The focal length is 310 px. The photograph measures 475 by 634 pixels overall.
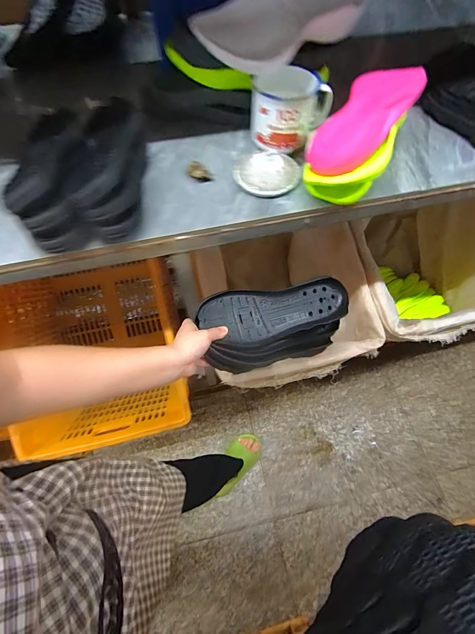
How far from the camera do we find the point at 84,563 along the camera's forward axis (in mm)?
364

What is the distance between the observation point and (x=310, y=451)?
1205 mm

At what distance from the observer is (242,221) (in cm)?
48.0

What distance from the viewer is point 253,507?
1.109 meters

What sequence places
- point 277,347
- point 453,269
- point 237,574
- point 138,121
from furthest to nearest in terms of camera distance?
1. point 453,269
2. point 237,574
3. point 277,347
4. point 138,121

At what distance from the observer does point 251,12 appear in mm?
486

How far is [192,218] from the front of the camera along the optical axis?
48.1 centimetres

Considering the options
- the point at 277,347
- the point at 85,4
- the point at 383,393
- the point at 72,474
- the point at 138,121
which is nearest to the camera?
the point at 72,474

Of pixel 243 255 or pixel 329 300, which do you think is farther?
pixel 243 255

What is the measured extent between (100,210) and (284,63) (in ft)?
1.229

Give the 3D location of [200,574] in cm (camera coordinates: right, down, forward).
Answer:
(-12.2, 83.9, 102.4)

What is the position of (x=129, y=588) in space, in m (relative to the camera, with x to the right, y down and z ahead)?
(-0.157, 0.395, 0.458)

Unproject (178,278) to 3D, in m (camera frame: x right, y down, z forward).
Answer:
(-0.255, -0.166, 1.365)

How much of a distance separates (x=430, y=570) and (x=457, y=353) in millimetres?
1373

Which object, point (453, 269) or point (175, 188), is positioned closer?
point (175, 188)

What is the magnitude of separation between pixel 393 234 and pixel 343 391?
68.0cm

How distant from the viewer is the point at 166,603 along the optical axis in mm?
984

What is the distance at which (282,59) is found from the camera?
1.591 feet

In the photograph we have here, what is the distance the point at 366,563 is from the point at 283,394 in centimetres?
97.9

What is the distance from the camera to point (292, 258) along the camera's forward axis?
3.953 ft

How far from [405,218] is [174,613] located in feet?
5.238

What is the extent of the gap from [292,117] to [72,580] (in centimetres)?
67.9

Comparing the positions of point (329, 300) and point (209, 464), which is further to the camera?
point (209, 464)
